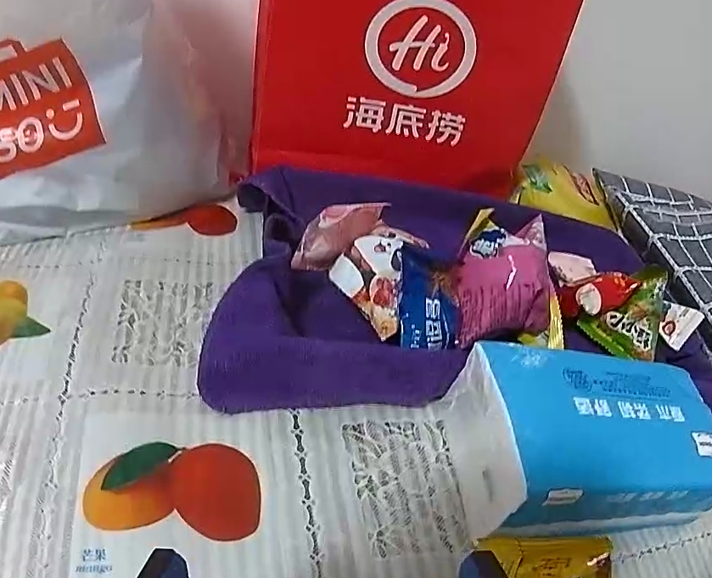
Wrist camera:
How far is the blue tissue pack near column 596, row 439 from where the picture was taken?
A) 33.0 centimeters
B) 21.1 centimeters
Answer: B
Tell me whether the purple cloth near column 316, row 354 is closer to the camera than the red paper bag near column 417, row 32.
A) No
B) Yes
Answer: B
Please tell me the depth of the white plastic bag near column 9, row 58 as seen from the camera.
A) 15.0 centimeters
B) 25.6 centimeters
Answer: B
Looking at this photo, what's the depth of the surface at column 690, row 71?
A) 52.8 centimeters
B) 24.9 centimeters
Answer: A
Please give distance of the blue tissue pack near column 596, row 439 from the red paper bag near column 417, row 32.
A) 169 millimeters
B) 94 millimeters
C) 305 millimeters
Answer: C
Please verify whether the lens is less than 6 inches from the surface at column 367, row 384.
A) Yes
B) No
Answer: B
